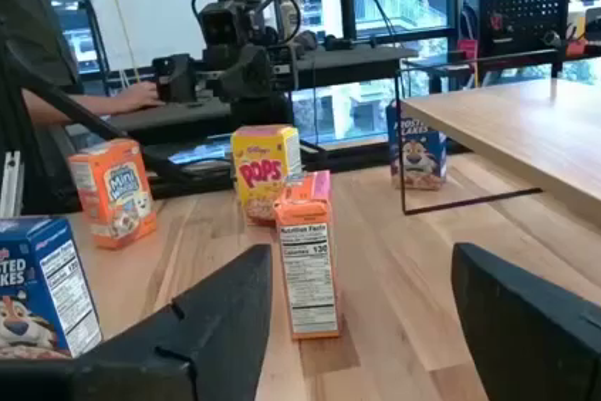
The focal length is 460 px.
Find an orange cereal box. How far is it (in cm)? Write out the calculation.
Pixel: (105, 167)
Edges: (100, 145), (131, 242)
Span in the image = √((131 − 100)² + (242 − 145)²) = 102 px
Actual span ≈ 12.8 cm
Distance from the camera = focal length × actual span ÷ span in the image = 460 × 12.8 ÷ 102 = 57.7 cm
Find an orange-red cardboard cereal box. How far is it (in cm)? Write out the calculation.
Pixel: (304, 201)
Edges: (301, 174), (312, 337)
Span in the image = √((312 − 301)² + (337 − 174)²) = 163 px
Actual span ≈ 13.3 cm
Distance from the camera = focal length × actual span ÷ span in the image = 460 × 13.3 ÷ 163 = 37.5 cm
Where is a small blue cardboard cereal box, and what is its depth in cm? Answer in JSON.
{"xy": [17, 260], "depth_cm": 33.6}
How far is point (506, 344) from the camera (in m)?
0.080
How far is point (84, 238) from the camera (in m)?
0.624
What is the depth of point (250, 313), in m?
0.085
